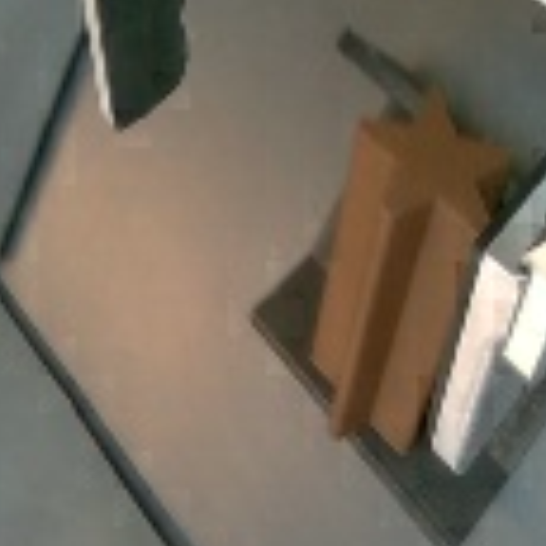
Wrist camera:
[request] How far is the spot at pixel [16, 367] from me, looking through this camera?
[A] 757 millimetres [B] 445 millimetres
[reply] B
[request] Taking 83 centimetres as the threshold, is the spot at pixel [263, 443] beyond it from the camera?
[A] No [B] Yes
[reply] A
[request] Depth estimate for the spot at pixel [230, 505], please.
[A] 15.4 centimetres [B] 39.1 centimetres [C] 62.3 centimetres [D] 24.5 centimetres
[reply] B
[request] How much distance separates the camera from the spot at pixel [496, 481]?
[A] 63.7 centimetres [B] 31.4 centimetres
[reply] B
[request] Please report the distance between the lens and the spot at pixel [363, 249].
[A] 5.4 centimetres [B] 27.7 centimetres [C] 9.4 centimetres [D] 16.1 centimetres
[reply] B
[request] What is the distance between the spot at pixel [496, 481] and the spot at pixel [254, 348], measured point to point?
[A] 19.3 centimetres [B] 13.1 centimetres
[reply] B
